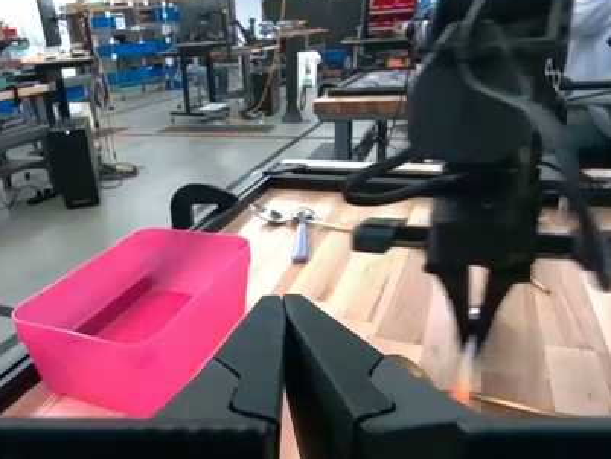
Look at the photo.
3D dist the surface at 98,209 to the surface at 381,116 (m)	2.34
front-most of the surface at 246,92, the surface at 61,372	surface at 61,372
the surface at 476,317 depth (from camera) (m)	0.39
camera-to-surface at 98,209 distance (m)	3.30
